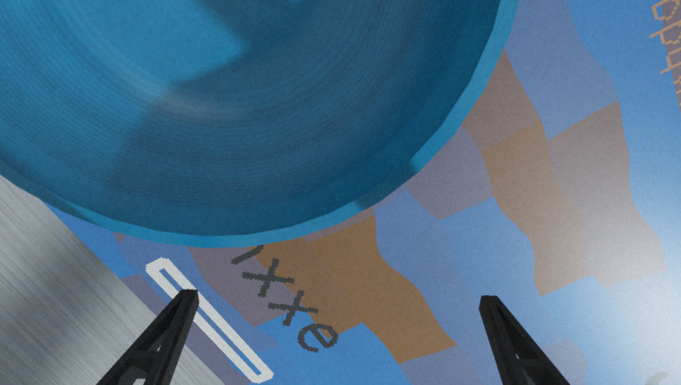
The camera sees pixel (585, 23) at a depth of 4.3 inches.
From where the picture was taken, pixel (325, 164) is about 4.3 inches away.
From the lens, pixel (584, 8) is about 4.3 inches away.
